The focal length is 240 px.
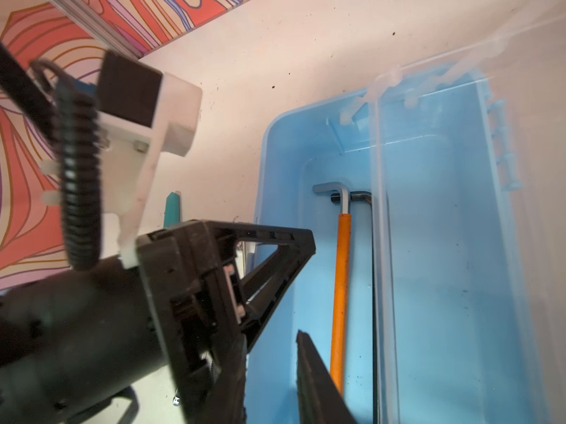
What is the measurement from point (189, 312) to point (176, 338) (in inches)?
0.40

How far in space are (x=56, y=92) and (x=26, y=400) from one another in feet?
0.315

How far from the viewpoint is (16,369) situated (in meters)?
0.075

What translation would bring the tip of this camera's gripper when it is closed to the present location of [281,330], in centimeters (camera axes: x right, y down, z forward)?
(0.5, 4.9, 11.9)

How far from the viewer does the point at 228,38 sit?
1.376 ft

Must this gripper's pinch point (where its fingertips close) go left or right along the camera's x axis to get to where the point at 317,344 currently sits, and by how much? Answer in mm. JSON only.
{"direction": "right", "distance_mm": 37}

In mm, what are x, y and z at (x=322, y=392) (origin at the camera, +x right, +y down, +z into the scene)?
(11, 46, 65)

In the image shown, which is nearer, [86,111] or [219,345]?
[86,111]

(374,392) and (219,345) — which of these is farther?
(374,392)

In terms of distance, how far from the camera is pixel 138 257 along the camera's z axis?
0.255 ft

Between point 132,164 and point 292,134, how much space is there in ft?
0.491

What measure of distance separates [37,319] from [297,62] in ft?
1.146

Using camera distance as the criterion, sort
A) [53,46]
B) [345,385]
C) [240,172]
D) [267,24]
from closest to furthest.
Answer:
[345,385]
[240,172]
[267,24]
[53,46]

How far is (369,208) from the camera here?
22.8 centimetres

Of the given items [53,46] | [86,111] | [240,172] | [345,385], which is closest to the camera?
[86,111]

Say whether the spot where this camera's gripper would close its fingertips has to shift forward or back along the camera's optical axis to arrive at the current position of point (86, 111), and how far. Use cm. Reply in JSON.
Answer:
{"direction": "back", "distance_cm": 3.1}

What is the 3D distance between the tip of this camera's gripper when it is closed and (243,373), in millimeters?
20

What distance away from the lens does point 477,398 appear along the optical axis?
0.538ft

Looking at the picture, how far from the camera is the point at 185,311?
0.290ft

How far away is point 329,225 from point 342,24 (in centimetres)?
24.4

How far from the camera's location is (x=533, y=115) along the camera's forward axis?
19.2cm

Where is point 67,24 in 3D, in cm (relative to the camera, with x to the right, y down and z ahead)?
(-49.3, -40.1, 51.0)

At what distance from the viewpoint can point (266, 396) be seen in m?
0.185

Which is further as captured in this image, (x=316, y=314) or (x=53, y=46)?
(x=53, y=46)

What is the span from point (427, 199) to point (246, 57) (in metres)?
0.335

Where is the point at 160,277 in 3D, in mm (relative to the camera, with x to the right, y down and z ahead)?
(-43, 21, 80)

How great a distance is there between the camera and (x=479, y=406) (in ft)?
0.534
